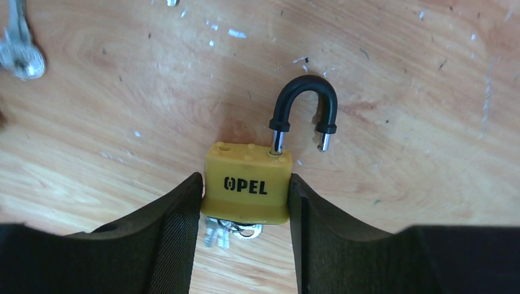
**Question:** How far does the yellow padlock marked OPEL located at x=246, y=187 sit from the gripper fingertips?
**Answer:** 1.7 centimeters

